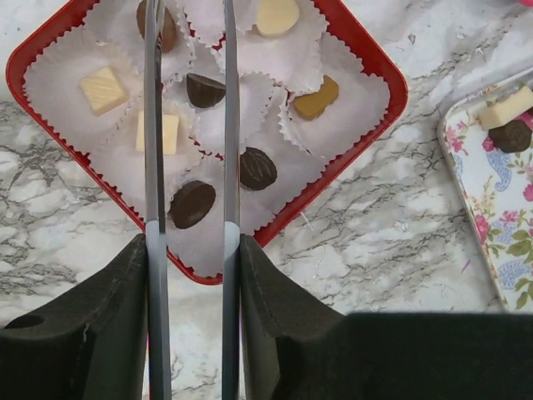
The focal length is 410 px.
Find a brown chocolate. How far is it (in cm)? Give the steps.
Location: (193, 200)
Opposite edges: (173, 221), (209, 185)
Apparent span = √((209 - 173)² + (221 - 185)²) = 51 px
Real span ≈ 3.5 cm
Depth = focal length × real span / apparent span = 410 × 3.5 / 51 = 28.1 cm
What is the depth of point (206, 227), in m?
0.29
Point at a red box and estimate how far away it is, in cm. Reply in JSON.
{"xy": [345, 28], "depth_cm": 26.3}
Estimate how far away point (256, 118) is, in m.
0.28
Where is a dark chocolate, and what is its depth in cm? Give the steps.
Location: (257, 167)
Opposite edges: (258, 150), (258, 190)
Apparent span = 190 - 150 = 40 px
Real span ≈ 2.8 cm
Depth = focal length × real span / apparent span = 410 × 2.8 / 40 = 28.7 cm
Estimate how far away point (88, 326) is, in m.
0.07
